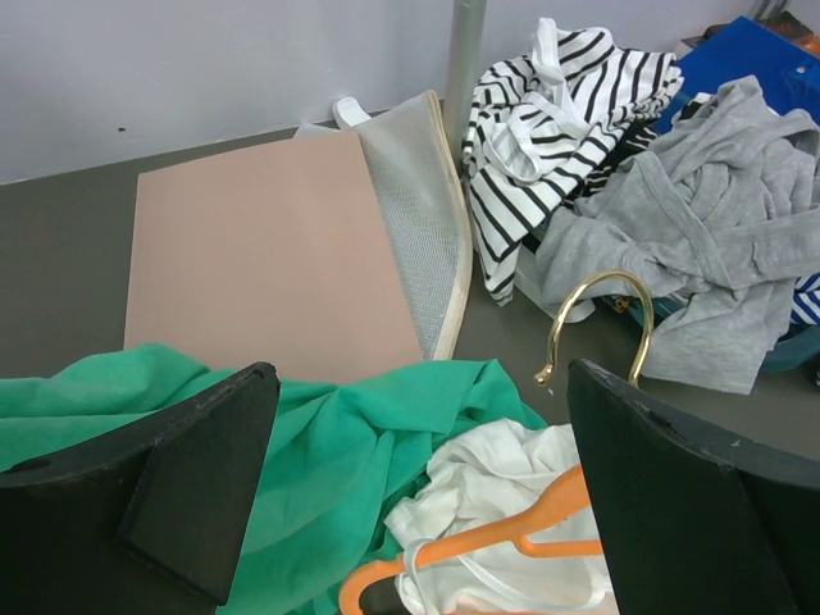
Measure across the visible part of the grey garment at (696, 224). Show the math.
Physical size ≈ 15.7 cm
Opposite edges: (616, 171), (792, 287)
Size in pixels = √((792 - 616)² + (287 - 171)²) = 211 px
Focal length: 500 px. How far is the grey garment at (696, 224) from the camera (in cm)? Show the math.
Distance = focal length · physical size / size in pixels = 500 · 15.7 / 211 = 37.2 cm
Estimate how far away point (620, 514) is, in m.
0.109
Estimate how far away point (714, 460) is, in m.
0.075
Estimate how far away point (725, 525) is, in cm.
7.0
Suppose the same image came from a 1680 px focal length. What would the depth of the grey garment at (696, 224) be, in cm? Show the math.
Distance = focal length · physical size / size in pixels = 1680 · 15.7 / 211 = 125.0 cm
